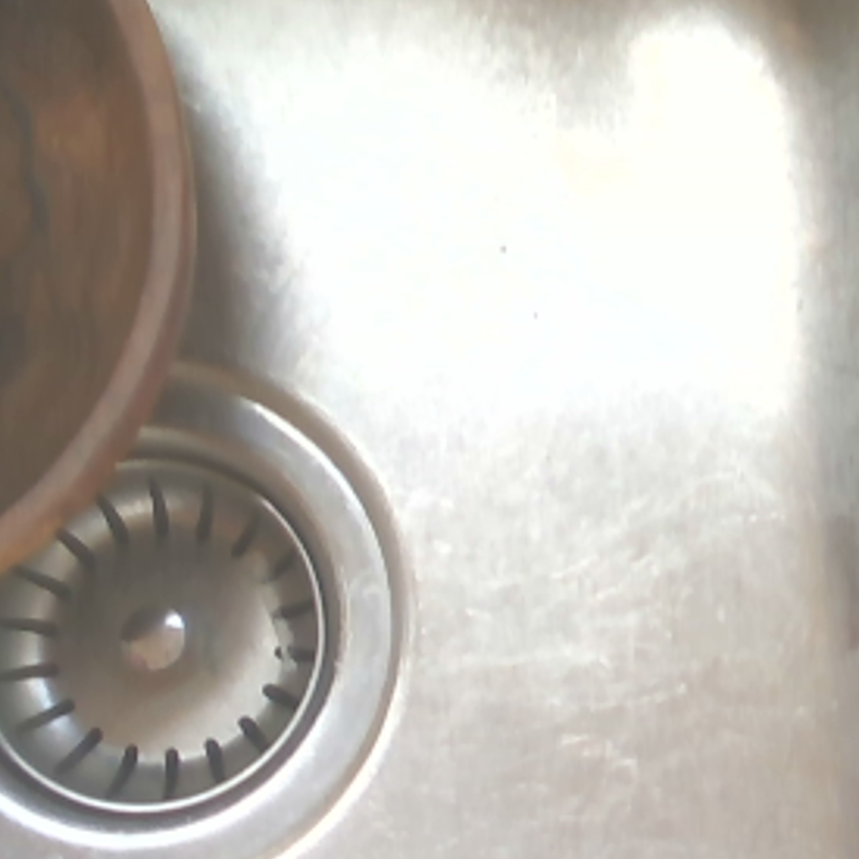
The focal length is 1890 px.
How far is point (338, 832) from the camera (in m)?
0.39
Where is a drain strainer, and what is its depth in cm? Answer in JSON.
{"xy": [145, 663], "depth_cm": 40.2}
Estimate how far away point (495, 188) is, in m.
0.40
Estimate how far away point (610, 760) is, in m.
0.39
